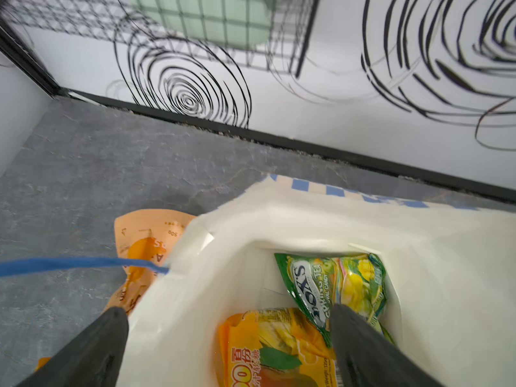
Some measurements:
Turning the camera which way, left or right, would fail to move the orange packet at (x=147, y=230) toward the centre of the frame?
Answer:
right
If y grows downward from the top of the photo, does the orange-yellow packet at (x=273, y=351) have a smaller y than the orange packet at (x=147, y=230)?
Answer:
no
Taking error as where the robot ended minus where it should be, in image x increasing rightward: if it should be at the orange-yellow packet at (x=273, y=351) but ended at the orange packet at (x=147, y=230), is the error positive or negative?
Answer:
negative
